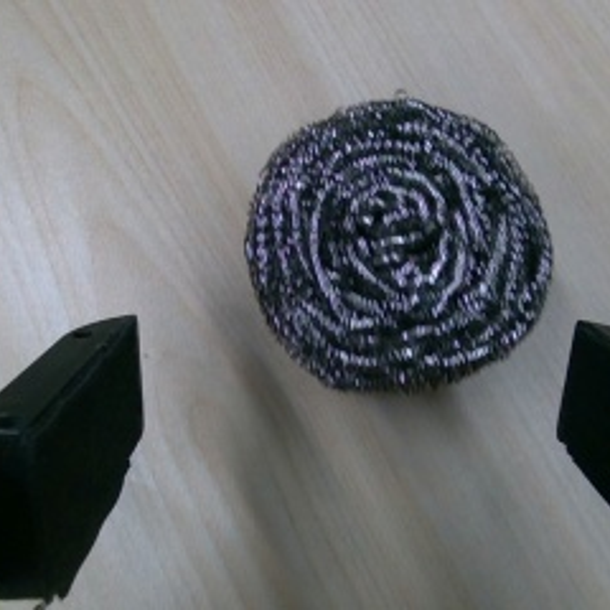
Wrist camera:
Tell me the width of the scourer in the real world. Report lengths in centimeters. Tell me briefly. In reality, the scourer is 5.5 centimeters wide.
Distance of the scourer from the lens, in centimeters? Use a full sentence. The image puts the scourer at a depth of 9.6 centimeters.
